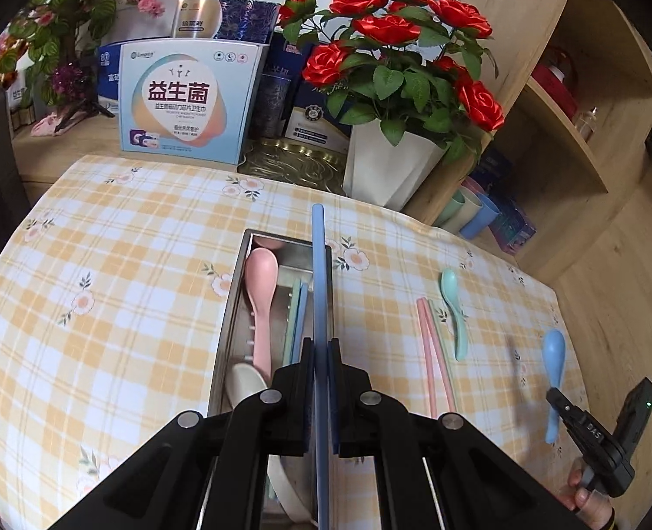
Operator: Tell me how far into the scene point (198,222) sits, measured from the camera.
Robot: about 12.4 in
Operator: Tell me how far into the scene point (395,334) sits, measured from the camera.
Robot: about 12.1 in
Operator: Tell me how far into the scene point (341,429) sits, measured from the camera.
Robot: about 2.5 in
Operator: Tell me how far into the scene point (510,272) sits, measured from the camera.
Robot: about 21.2 in
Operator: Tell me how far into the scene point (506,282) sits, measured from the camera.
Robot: about 19.7 in
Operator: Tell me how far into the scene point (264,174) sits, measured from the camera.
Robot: about 18.7 in
